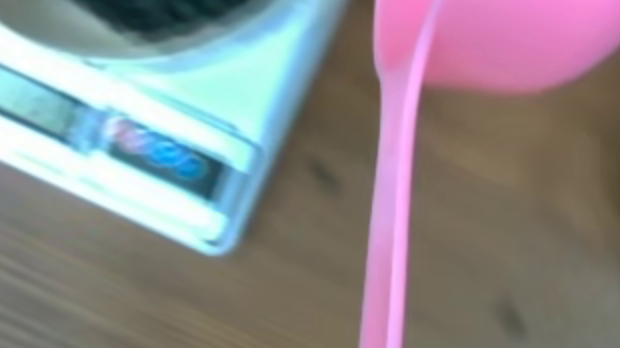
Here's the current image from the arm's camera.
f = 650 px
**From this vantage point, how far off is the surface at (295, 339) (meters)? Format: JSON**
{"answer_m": 0.340}

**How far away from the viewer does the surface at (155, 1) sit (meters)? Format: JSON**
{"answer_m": 0.278}

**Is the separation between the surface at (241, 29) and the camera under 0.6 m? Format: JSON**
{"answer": true}

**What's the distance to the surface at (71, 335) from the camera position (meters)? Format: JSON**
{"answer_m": 0.349}

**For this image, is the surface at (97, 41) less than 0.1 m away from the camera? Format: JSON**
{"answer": false}

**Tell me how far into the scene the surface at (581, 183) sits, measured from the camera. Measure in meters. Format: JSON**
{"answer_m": 0.322}

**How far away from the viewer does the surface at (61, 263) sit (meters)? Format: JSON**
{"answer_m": 0.346}

